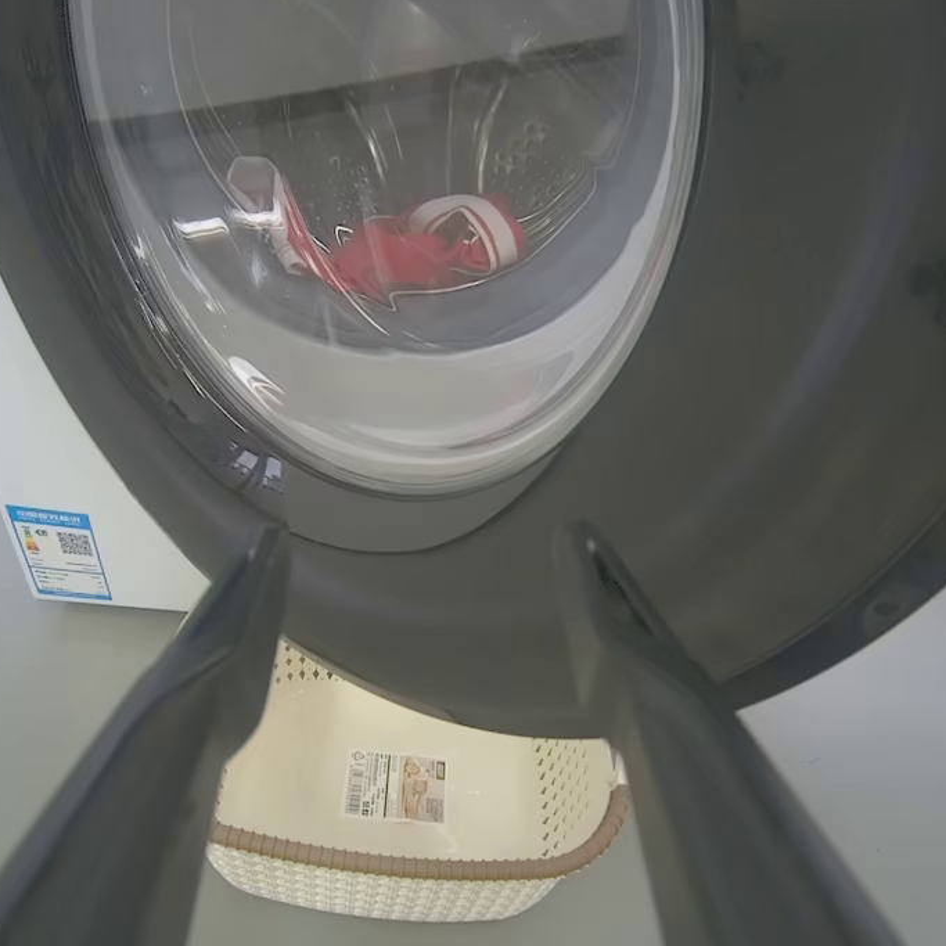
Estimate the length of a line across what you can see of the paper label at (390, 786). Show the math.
Real size: about 8.2 cm
Endpoints: (345, 783), (446, 790)
Apparent size = sqrt((446 - 345)^2 + (790 - 783)^2) = 101 px
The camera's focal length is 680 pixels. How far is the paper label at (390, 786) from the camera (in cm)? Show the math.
Distance = focal length * real size / apparent size = 680 * 8.2 / 101 = 55.2 cm
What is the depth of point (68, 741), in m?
0.546
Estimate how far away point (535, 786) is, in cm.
55.6
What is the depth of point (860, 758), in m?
0.627
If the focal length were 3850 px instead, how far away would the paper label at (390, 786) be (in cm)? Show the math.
Distance = focal length * real size / apparent size = 3850 * 8.2 / 101 = 312.6 cm
